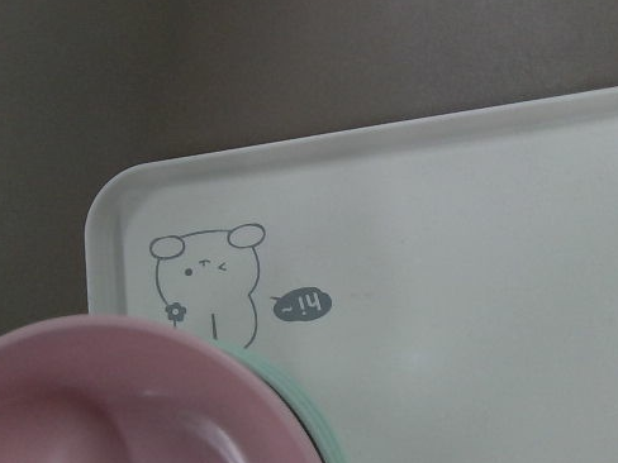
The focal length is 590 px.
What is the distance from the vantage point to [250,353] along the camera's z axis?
0.278 metres

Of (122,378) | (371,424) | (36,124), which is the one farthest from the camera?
(36,124)

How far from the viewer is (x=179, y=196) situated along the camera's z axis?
0.297 m

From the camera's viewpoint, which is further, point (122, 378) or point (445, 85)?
point (445, 85)

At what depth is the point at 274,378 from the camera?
0.901 feet

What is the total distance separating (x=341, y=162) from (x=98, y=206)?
0.407 ft

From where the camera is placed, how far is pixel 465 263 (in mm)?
276

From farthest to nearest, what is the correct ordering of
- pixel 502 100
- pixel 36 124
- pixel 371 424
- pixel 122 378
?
pixel 36 124
pixel 502 100
pixel 371 424
pixel 122 378

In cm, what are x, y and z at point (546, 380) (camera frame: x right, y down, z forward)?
(10.6, 6.6, 26.2)

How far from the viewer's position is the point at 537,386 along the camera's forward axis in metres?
0.262

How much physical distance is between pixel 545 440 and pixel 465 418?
0.035 meters

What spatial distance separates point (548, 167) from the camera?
0.919 ft

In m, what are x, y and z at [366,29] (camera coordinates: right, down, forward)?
(0.029, -0.103, 0.305)

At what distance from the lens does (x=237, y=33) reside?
312 millimetres

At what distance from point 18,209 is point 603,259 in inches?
11.48

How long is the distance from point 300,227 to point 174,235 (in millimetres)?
64

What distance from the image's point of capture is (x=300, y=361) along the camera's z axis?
0.275 metres

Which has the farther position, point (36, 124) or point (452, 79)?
point (36, 124)

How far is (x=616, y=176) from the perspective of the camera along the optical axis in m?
0.276

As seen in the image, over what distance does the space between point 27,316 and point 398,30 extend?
24.0 centimetres

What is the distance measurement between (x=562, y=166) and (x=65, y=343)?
229 millimetres

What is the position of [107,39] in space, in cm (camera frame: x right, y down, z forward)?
(-11.0, -10.5, 32.0)

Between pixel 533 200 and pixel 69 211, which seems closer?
pixel 533 200
